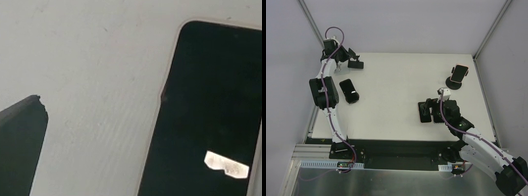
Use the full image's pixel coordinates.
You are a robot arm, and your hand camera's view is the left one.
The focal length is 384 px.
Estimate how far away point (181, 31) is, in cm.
28.3
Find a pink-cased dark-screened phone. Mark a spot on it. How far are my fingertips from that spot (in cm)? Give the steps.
Where the fingertips would meet: at (155, 104), depth ≈ 14.9 cm
Pink-cased dark-screened phone: at (206, 132), depth ≈ 25.7 cm
Ahead = object depth − fingertip depth = 25.7 − 14.9 = 10.8 cm
Right of the fingertips ≈ 3.3 cm
Down from the fingertips ≈ 3.2 cm
Straight-line distance = √(ahead² + right² + down²) = √(10.8² + 3.3² + 3.2²) = 11.7 cm
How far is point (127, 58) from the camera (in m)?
0.30
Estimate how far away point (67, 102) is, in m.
0.30
